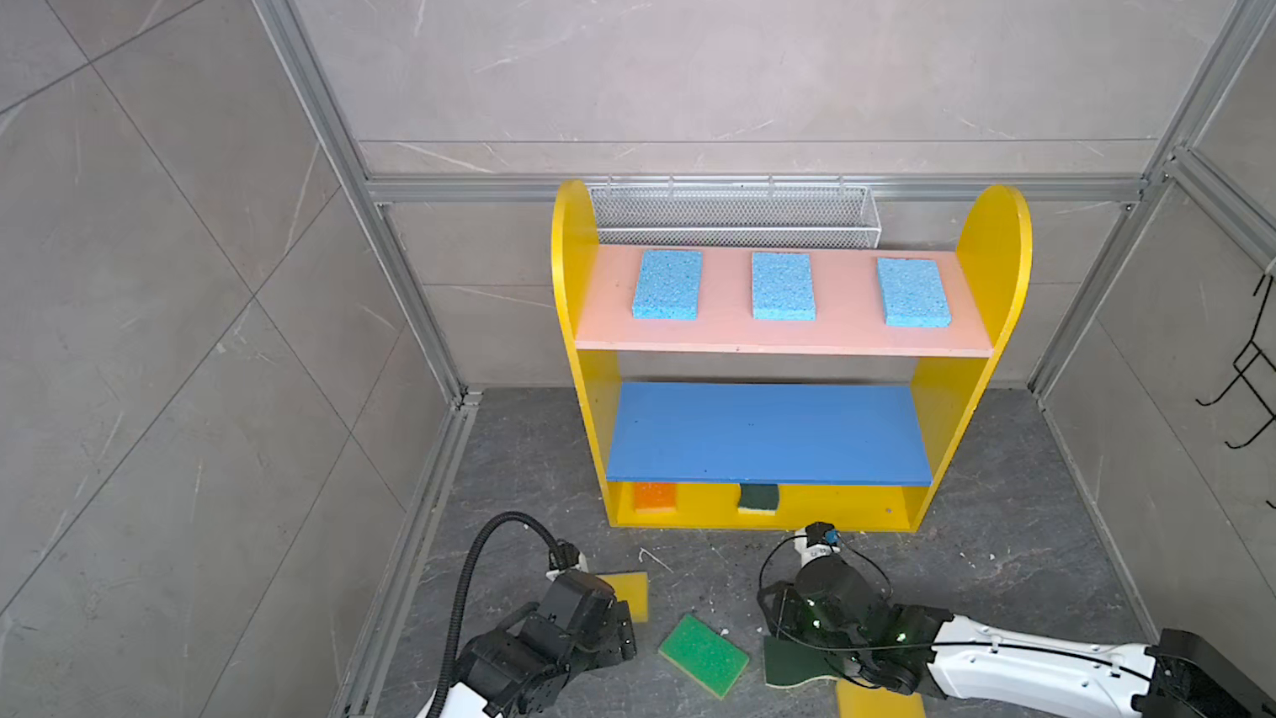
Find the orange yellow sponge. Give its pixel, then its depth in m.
(651, 496), 1.043 m
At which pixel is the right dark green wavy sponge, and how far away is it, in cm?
(753, 495), 102.9 cm
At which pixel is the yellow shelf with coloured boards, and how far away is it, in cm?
(841, 381), 126.5 cm
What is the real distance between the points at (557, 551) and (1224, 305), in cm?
95.1
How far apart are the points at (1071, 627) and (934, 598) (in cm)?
20.1
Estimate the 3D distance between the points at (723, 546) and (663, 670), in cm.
21.9
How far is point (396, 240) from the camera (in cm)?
100.0
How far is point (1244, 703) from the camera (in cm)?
44.8
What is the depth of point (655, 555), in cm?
99.7
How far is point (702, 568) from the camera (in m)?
0.979
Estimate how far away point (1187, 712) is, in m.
0.429
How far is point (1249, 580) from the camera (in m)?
0.785
